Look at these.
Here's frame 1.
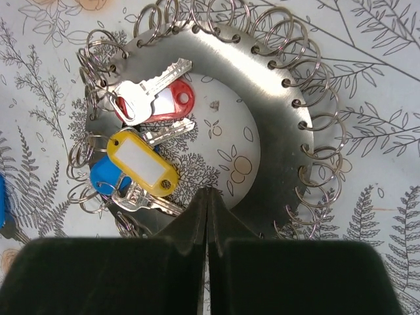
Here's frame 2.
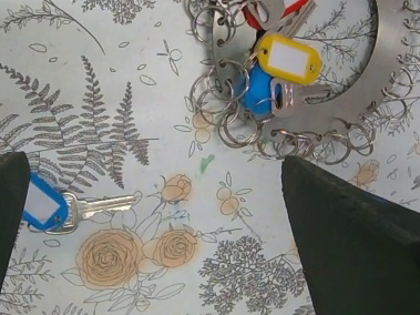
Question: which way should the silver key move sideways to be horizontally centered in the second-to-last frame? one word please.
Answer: right

